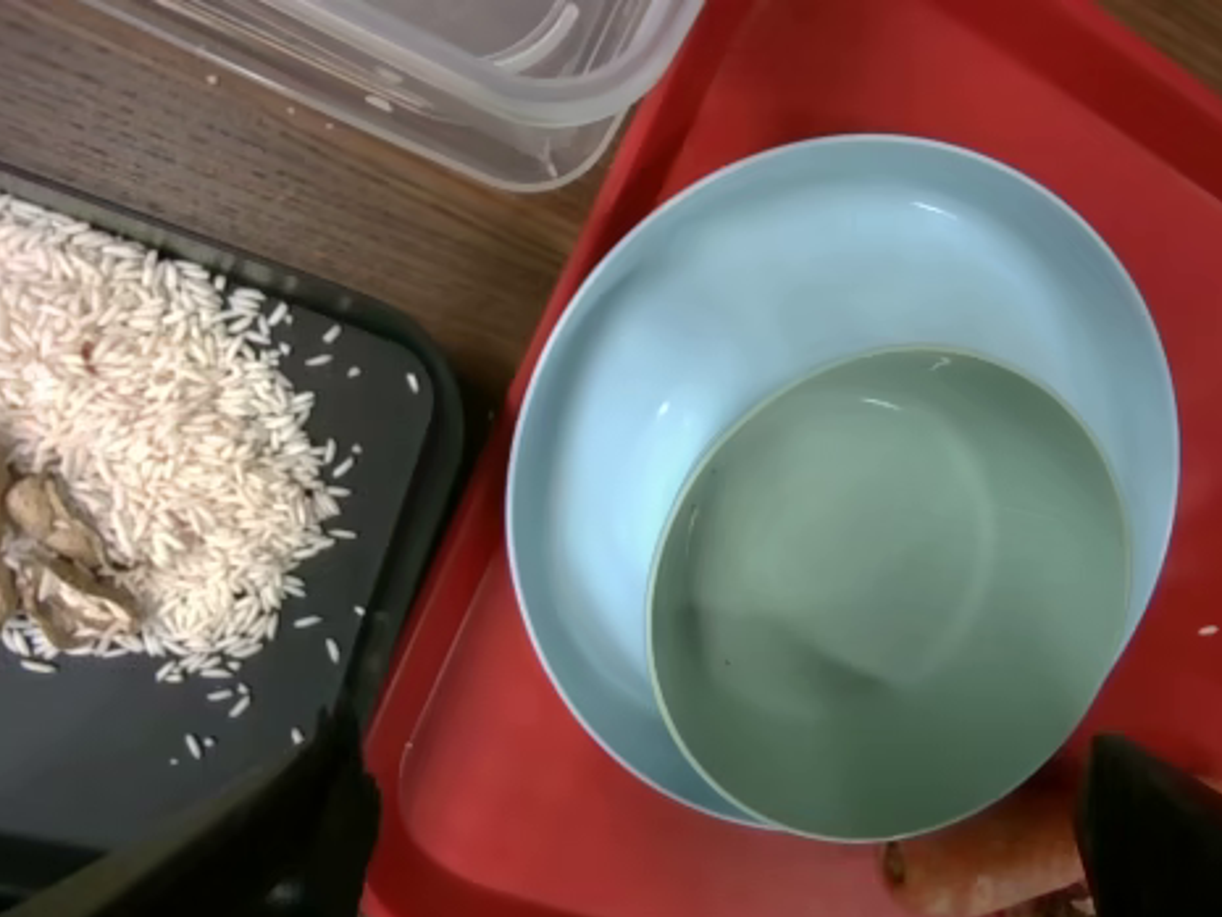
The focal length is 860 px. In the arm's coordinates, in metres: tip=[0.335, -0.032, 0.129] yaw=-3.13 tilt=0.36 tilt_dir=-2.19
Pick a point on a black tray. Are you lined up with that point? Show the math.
Black tray: at (32, 779)
Spot straight below the gripper: (613, 518)
Gap right in the picture ≈ -0.144 m
Gap up in the picture ≈ -0.061 m
Picture right, in the arm's axes = (cos(yaw), sin(yaw)) = (cos(-3.13), sin(-3.13)) = (-1.000, -0.012)
Picture up, in the arm's axes = (-sin(yaw), cos(yaw)) = (0.012, -1.000)
Move = gap right × picture right + gap up × picture up = -0.144 × (-1.000, -0.012) + (-0.061) × (0.012, -1.000) = (0.143, 0.063) m
New position = tip + move = (0.335, -0.032) + (0.143, 0.063) = (0.478, 0.031) m
Length of the move = √(0.143² + 0.063²) = 0.156 m
Lined up (within 0.02 m)? 0.156 ≥ 0.02, so no
